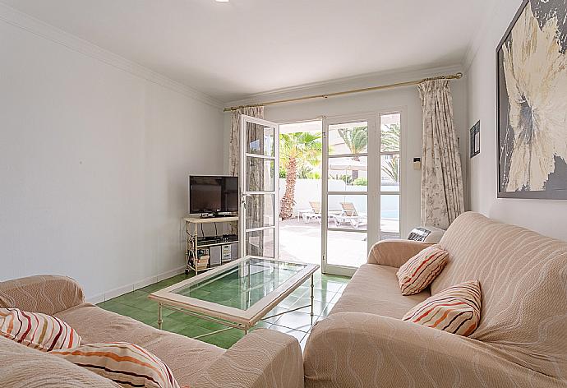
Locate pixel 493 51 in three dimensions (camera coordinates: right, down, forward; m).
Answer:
(1.59, -1.08, 2.17)

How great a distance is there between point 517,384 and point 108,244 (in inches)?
133

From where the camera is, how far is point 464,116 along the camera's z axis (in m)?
3.29

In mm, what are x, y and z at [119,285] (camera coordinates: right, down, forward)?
(-1804, 1008, 3146)

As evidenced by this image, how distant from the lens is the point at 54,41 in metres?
2.56

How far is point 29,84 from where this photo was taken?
2404 millimetres

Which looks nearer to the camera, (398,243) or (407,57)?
(398,243)

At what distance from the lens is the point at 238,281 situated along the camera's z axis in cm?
238

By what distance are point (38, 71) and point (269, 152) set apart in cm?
265

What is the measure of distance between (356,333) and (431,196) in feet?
9.13

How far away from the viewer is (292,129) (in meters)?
5.70

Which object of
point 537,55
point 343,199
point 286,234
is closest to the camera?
point 537,55

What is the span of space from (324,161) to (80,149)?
2.82 meters

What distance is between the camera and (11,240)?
232 cm

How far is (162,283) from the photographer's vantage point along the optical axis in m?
3.59

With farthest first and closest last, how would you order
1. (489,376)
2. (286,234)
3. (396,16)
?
(286,234) → (396,16) → (489,376)

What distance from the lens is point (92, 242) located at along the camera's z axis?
9.49 feet

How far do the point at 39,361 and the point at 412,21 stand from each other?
3049 mm

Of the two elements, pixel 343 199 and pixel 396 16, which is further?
pixel 343 199

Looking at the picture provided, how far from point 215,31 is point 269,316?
2.65m

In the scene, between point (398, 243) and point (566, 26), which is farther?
point (398, 243)

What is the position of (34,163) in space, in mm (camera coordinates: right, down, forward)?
(-2125, -256, 2445)

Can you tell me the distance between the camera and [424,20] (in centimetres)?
243
